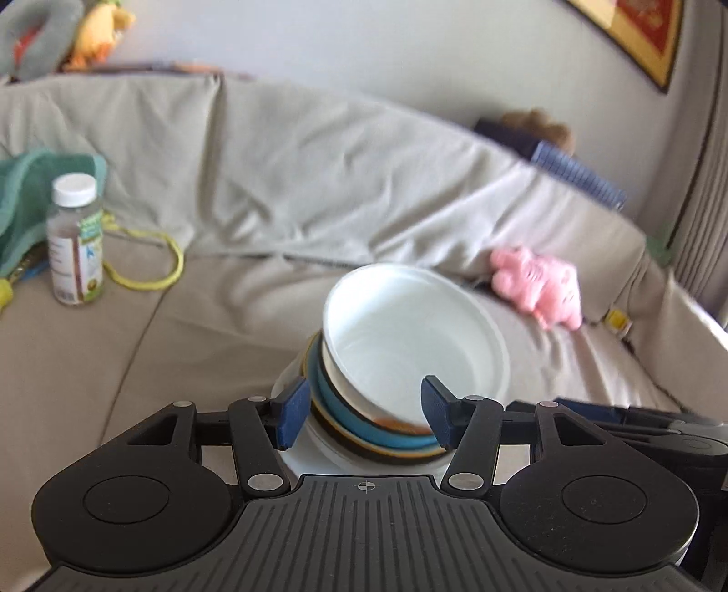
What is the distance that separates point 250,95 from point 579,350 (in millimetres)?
752

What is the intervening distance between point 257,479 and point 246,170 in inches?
21.47

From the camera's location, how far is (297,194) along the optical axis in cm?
54.7

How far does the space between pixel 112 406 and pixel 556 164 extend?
0.81 m

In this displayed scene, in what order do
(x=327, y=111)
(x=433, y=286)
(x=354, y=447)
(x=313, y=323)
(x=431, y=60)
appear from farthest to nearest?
(x=431, y=60)
(x=327, y=111)
(x=313, y=323)
(x=433, y=286)
(x=354, y=447)

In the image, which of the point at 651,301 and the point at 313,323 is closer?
the point at 313,323

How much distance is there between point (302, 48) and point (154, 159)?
15.93 inches

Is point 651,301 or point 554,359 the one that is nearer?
point 554,359

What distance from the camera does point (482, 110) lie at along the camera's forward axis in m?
0.73

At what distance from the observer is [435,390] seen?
124mm

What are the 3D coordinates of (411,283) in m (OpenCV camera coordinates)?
(0.036, -0.014, 0.265)

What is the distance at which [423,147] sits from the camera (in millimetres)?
543

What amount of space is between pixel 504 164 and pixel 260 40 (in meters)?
0.58

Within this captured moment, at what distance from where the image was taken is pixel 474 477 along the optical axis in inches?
2.43

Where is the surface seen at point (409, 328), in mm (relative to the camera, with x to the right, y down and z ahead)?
(35, 22, 267)

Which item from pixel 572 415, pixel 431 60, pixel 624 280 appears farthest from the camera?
pixel 624 280

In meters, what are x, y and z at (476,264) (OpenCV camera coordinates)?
(0.223, -0.072, 0.659)

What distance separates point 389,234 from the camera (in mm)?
605

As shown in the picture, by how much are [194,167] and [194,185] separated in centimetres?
3.3

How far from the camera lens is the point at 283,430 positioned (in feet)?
0.32

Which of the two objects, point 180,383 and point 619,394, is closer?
point 180,383

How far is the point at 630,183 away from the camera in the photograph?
0.91 m

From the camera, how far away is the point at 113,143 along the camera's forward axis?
1.397 feet
